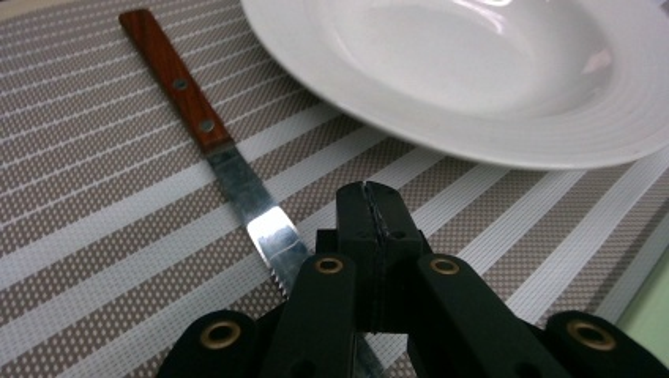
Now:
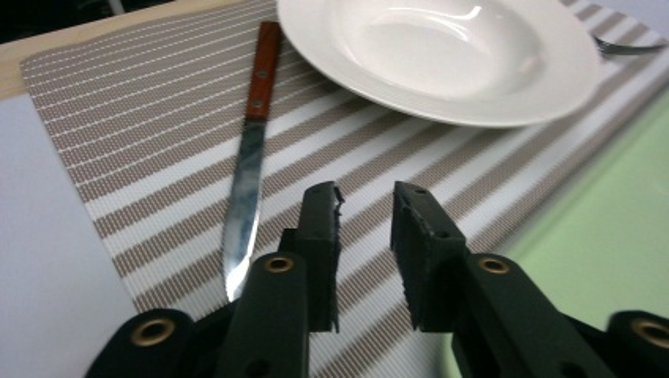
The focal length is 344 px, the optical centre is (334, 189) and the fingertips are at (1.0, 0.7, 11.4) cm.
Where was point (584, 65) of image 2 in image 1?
out of view
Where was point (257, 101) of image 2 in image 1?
[205, 121]
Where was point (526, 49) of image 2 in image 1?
[587, 46]
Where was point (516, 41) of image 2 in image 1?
[572, 37]
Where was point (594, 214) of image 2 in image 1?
out of view
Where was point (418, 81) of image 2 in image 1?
[435, 88]
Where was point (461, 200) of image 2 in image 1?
[503, 269]
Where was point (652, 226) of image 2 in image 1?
out of view
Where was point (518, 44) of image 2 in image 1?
[574, 41]
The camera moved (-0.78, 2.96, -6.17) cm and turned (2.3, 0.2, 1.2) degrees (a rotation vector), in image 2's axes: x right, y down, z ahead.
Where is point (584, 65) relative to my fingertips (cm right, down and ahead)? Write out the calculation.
Same point in image 1: out of view, so can't triangulate
Depth by eye ≈ 21.7 cm
Right of the camera ≈ 16.0 cm
Down from the camera ≈ -7.9 cm
Offset = (right, down, depth) − fingertips = (16.0, -7.9, 21.7) − (1.0, 0.7, 11.4) = (15.0, -8.6, 10.3) cm
Is that point where the fingertips would close? no
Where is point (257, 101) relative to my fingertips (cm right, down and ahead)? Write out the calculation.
Same point in image 1: (205, 121)
Lens distortion: small
Without the rotation = (205, 121) rotated by (-2.3, -0.2, -1.2) degrees = (203, 138)
Parallax in x = 203 − 257 = -54 px
Pixels from centre = 203 − 334 = -131 px
Depth = (focal length × move right − pixels from centre × move ahead) / parallax = (344 × (-0.78) − (-131) × (-6.17)) / (-54) = (-268.32 − 808.27) / (-54) = -1076.59 / (-54) = 19.9 cm
Right of the camera = (x − centre x) × depth / focal length = (257 − 334) × 19.9 / 344 = -4.5 cm
Down from the camera = (y − centre y) × depth / focal length = (101 − 189) × 19.9 / 344 = -5.1 cm
Offset = (right, down, depth) − fingertips = (-4.5, -5.1, 19.9) − (1.0, 0.7, 11.4) = (-5.5, -5.8, 8.5) cm
Is that point where the fingertips would close? no
